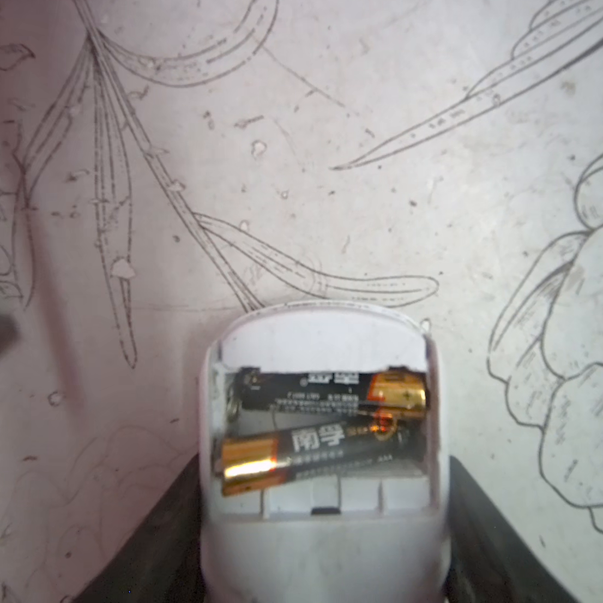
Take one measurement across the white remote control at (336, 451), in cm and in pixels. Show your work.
Physical size ≈ 5.6 cm
Opposite edges: (199, 451), (447, 451)
Size in the image = 447 - 199 = 248 px
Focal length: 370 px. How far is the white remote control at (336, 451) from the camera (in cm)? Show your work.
Depth = focal length · physical size / size in the image = 370 · 5.6 / 248 = 8.4 cm
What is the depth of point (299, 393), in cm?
8.3
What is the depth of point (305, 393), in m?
0.083
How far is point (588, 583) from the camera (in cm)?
9.7
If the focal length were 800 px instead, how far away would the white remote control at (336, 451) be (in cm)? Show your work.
Depth = focal length · physical size / size in the image = 800 · 5.6 / 248 = 18.1 cm
